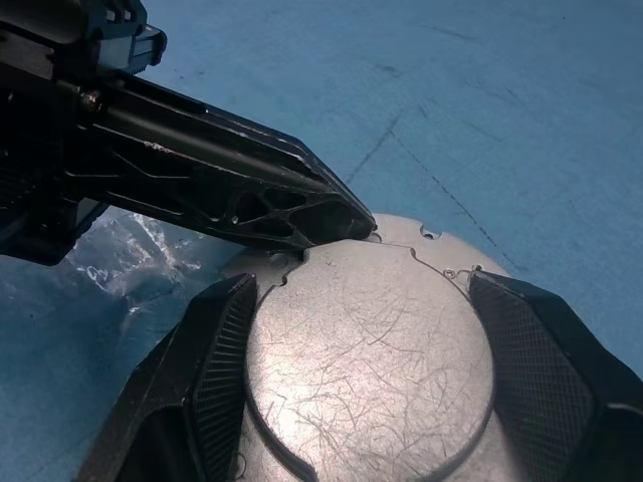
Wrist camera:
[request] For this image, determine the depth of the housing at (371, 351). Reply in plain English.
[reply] In camera coordinates, the housing at (371, 351) has a depth of 8.5cm.
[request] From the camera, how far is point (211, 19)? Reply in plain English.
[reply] In camera coordinates, point (211, 19) has a depth of 24.6cm.
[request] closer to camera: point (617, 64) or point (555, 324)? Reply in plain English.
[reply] Depth-wise, of point (617, 64) and point (555, 324), the nearer is point (555, 324).
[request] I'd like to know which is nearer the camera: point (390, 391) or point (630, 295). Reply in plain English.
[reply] Between point (390, 391) and point (630, 295), the one that comes first in depth is point (390, 391).
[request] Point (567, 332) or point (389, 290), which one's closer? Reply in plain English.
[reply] Between point (389, 290) and point (567, 332), the one more in the foreground is point (567, 332).
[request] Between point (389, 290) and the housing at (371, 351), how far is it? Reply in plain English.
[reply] The segment joining the housing at (371, 351) and point (389, 290) has a length of 1.6cm.
